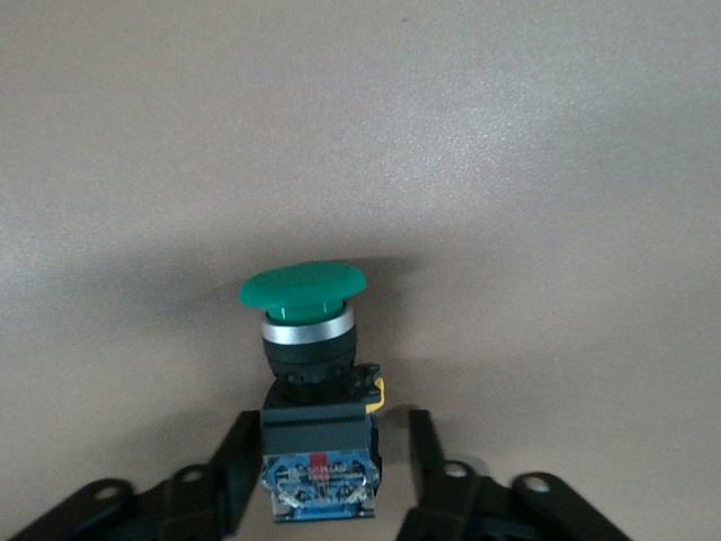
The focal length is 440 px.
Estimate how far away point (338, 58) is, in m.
0.139
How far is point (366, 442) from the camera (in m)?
0.132
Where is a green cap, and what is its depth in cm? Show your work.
Location: (304, 293)
Edges: (247, 305), (366, 282)
Size in pixels = √((366 - 247)² + (305 - 282)²) = 121 px
Physical size ≈ 3.7 cm
Depth = focal length · physical size / size in pixels = 440 · 3.7 / 121 = 13.5 cm
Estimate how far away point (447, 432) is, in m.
0.157
